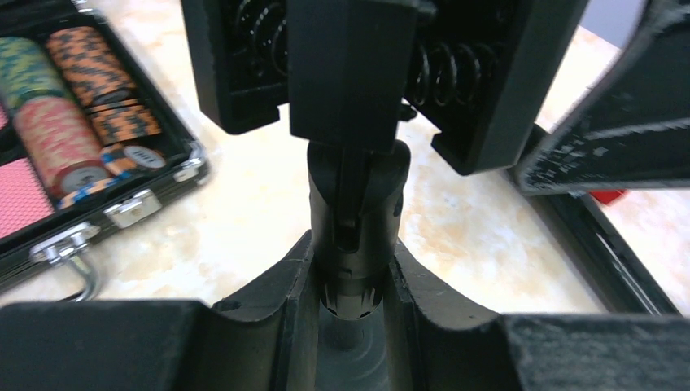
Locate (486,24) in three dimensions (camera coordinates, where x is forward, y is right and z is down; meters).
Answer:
(0.060, 0.024, -0.030)

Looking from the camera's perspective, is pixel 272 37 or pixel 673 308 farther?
pixel 673 308

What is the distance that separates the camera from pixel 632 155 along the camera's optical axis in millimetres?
143

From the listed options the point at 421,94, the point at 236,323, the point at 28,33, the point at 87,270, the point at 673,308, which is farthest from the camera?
the point at 28,33

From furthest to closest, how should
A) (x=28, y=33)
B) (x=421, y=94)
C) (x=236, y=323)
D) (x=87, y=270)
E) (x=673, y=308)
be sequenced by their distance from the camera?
(x=28, y=33) > (x=673, y=308) > (x=87, y=270) > (x=421, y=94) > (x=236, y=323)

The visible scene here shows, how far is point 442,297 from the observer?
0.264 ft

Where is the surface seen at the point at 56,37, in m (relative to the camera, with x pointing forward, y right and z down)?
(0.285, -0.241, -0.130)

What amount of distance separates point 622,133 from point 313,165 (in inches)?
5.33

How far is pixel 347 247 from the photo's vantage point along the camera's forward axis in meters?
0.094

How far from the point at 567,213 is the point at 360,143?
26.5 centimetres

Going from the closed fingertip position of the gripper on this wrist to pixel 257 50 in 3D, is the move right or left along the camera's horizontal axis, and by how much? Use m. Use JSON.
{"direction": "left", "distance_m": 0.019}

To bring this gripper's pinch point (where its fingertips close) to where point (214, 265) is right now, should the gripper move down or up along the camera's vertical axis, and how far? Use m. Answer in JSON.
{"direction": "down", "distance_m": 0.031}

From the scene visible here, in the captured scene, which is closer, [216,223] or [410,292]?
[410,292]

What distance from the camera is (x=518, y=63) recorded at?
58 mm

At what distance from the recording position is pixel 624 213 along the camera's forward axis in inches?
12.61

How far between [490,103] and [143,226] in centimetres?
26.9

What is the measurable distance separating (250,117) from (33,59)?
0.305 m

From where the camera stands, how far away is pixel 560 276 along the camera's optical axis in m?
0.281

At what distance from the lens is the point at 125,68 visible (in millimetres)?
293

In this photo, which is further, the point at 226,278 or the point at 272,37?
the point at 226,278

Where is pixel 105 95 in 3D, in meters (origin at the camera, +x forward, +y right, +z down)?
(0.267, -0.188, -0.077)

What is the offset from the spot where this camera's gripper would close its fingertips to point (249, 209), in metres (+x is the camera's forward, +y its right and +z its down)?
(0.128, -0.080, -0.008)

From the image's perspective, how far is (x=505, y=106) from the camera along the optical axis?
6.3 cm

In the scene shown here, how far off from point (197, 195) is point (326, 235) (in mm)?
217

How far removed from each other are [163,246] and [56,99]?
0.132 metres

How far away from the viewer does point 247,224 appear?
27.1cm

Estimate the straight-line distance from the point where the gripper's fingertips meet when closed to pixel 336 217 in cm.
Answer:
6.5
